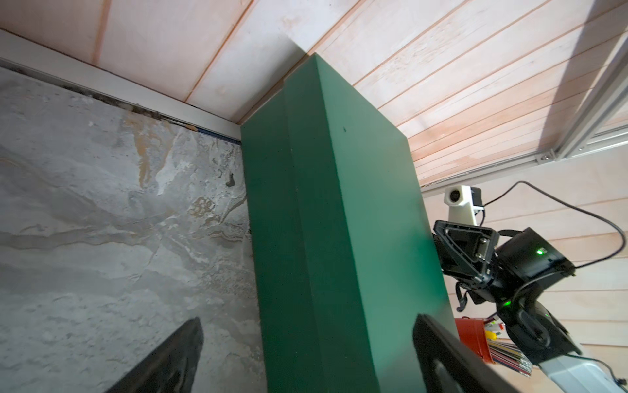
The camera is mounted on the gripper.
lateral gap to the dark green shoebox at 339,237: Right 21 millimetres
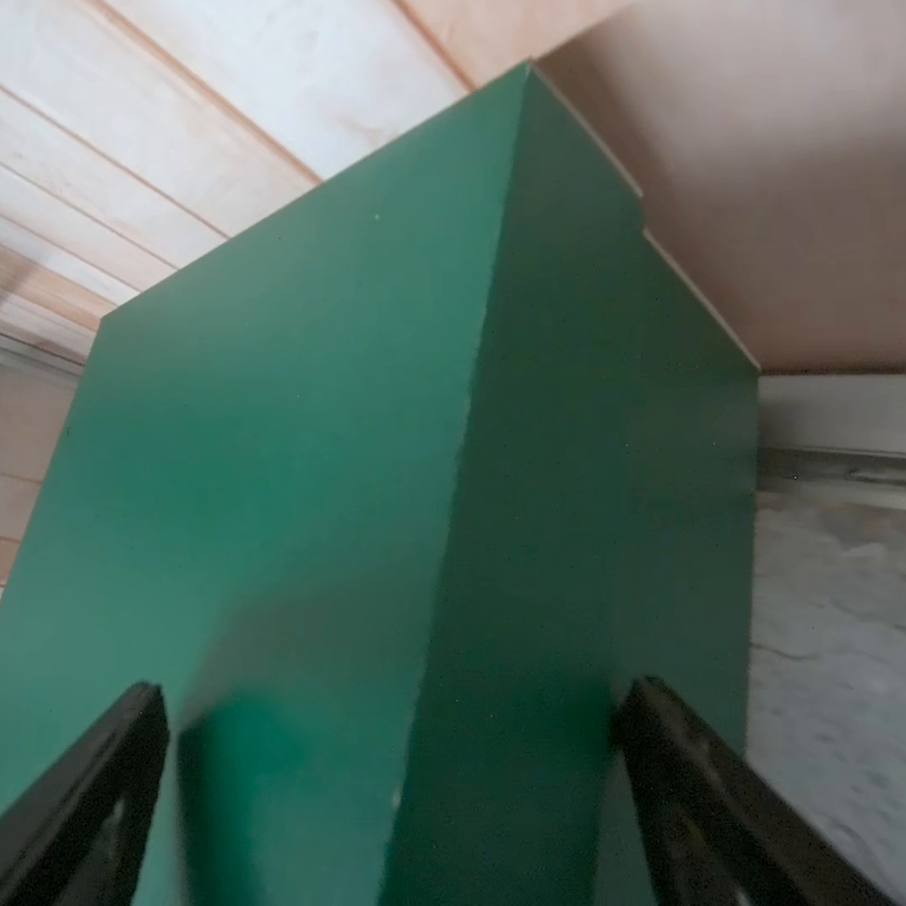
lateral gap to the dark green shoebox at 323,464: Left 14 millimetres
